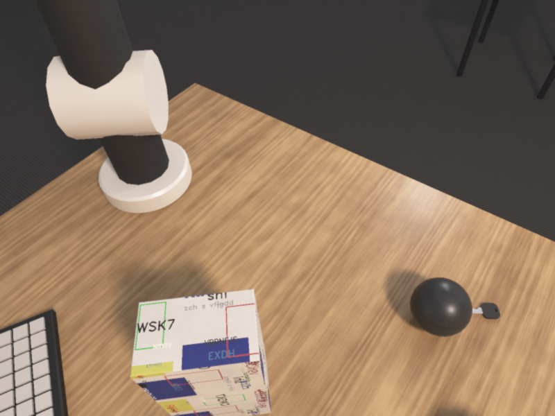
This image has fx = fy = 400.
<question>What's the camera depth reading for the key at pixel (488, 310) (centimetres)? Just the number.</question>
<answer>48.7</answer>
<question>The box at pixel (202, 355) vs the ball at pixel (440, 306), which is nearer the lens?</question>
<answer>box</answer>
<question>Under 400 cm from the camera, the surface at (377, 143)?</question>
<answer>Yes</answer>
<question>What's the depth to the surface at (554, 313) (centimetres)? Just the number.</question>
<answer>48.5</answer>
<question>In terms of distance from the camera, does the surface at (424, 150) exceed the surface at (497, 62)?</question>
<answer>No</answer>
